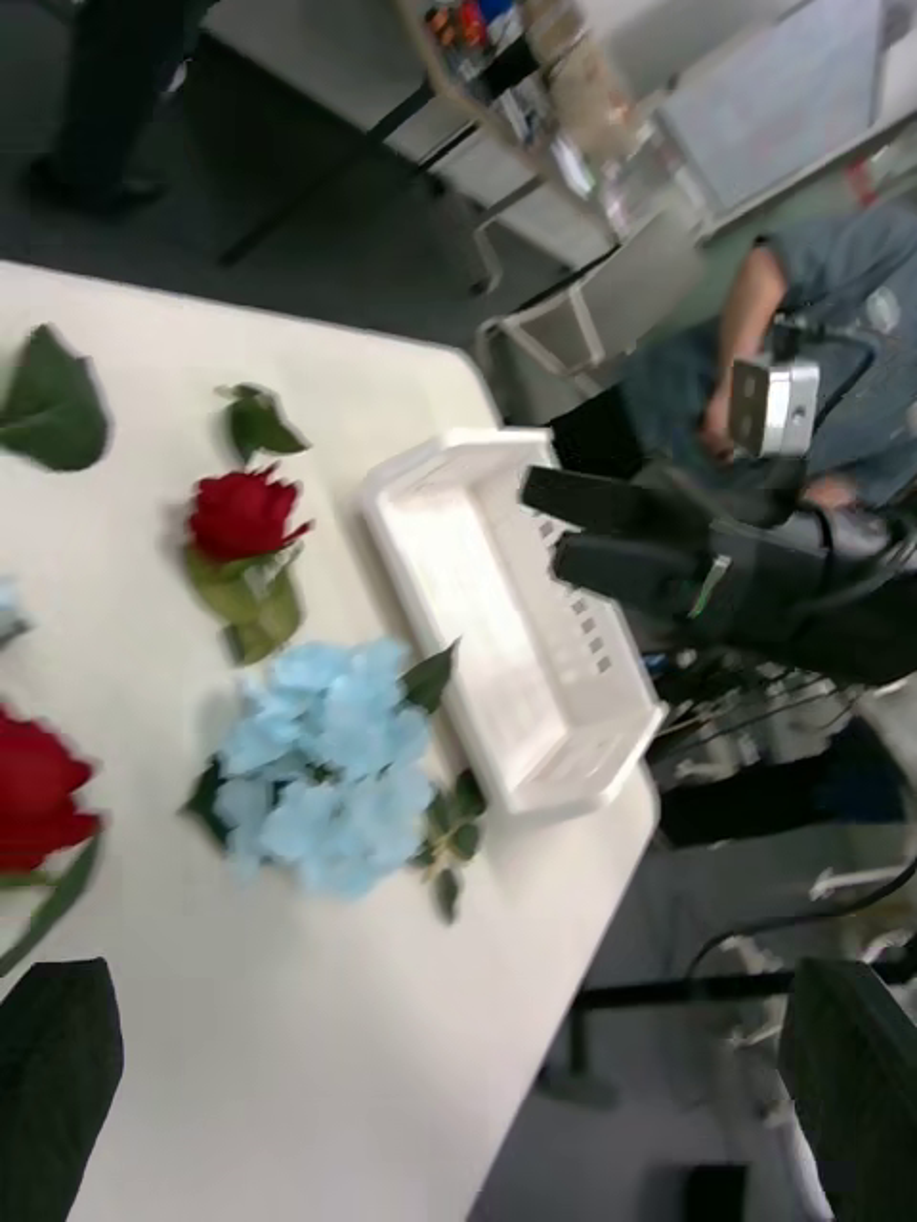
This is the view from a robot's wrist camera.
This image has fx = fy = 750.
| width across the blue hydrangea at column 329, row 766 | 129 millimetres. |
